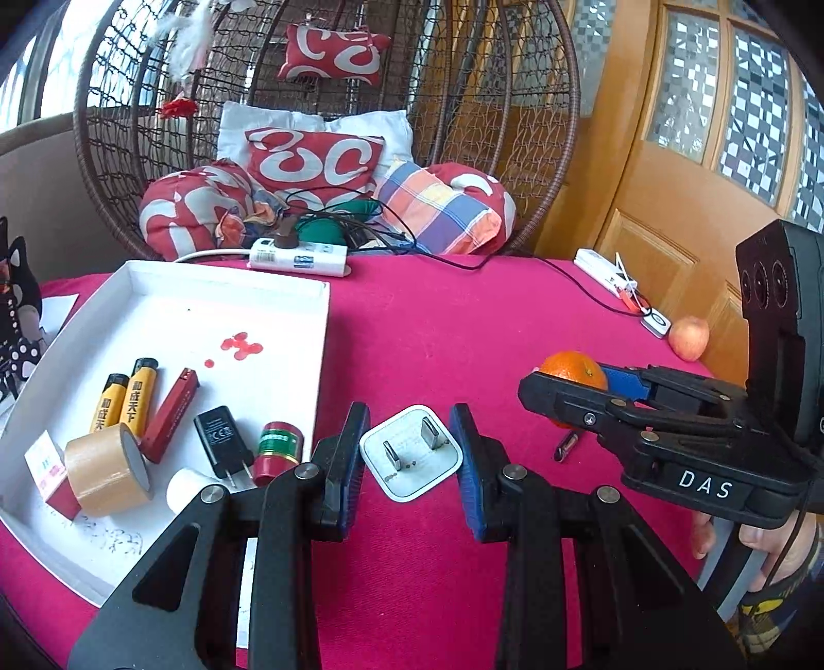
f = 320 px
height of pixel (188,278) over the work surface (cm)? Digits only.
3.6
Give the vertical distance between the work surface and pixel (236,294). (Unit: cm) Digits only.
2.1
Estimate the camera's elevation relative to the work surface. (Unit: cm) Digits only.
20.3
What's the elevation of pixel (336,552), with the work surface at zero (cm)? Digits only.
0.0
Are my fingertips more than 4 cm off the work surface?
yep
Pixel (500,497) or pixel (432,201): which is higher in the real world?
pixel (500,497)
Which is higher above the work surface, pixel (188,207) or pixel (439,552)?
pixel (188,207)
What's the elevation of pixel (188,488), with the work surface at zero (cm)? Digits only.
4.0
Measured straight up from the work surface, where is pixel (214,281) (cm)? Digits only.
3.3
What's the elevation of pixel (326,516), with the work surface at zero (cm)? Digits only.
12.3
